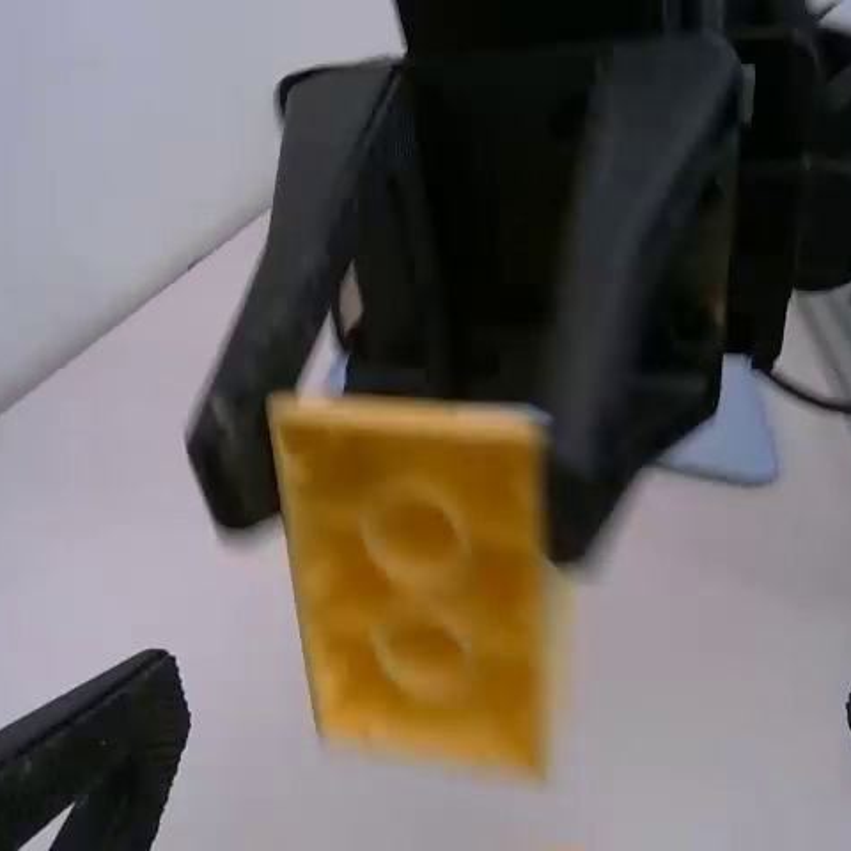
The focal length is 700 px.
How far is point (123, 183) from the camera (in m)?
0.61
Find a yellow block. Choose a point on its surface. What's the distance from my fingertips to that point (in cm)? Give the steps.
Where the fingertips would meet: pixel (518, 683), depth ≈ 9.5 cm
Yellow block: pixel (351, 594), depth ≈ 7.7 cm
Forward = object depth - fingertip depth = 7.7 - 9.5 = -1.8 cm
Right of the fingertips ≈ -1.9 cm
Down from the fingertips ≈ -1.6 cm
Distance = √(forward² + right² + down²) = √((-1.8)² + (-1.9)² + (-1.6)²) = 3.1 cm
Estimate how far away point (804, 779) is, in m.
0.36
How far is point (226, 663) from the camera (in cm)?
36.2
